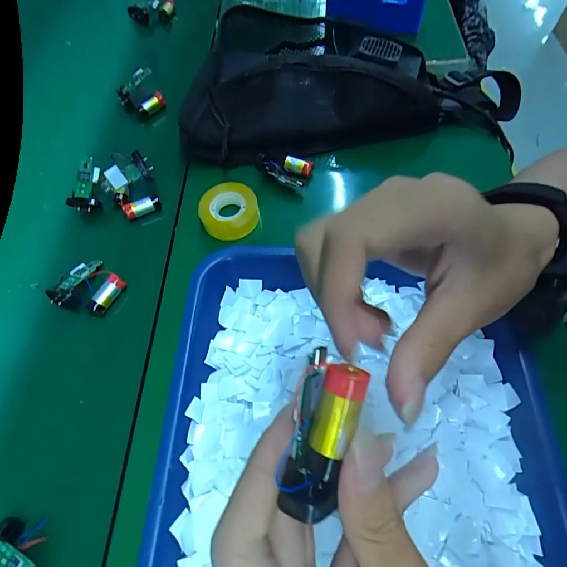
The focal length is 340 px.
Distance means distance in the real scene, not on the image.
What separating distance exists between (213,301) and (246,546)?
199 mm

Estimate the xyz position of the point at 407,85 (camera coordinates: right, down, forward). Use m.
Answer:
(0.123, -0.196, 0.339)

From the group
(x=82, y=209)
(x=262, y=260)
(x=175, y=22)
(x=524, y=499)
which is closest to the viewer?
(x=524, y=499)

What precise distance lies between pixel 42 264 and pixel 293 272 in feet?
0.827

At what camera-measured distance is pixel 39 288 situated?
32.9cm

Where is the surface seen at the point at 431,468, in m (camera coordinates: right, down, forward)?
(0.058, 0.072, 0.134)

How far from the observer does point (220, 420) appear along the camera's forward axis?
238mm

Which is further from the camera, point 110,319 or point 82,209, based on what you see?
point 82,209

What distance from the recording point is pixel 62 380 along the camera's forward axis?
298 mm

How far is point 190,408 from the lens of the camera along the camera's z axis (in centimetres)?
24.2

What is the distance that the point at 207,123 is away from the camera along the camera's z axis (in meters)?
0.356

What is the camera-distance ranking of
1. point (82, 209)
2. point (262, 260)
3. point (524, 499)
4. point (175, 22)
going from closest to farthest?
point (524, 499), point (262, 260), point (82, 209), point (175, 22)

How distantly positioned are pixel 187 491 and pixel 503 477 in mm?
204

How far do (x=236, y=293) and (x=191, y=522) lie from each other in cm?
16.7

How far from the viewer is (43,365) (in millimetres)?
301

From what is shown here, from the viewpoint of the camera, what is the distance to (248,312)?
0.291 meters

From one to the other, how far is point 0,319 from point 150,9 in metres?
0.492

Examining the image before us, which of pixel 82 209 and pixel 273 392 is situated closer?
pixel 273 392

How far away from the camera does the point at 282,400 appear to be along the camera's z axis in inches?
9.40

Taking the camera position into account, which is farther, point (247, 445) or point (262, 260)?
point (262, 260)

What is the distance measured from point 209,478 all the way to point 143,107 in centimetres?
41.0

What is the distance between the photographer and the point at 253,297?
299mm

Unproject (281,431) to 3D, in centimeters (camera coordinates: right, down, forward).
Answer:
(-0.1, 5.1, 11.9)
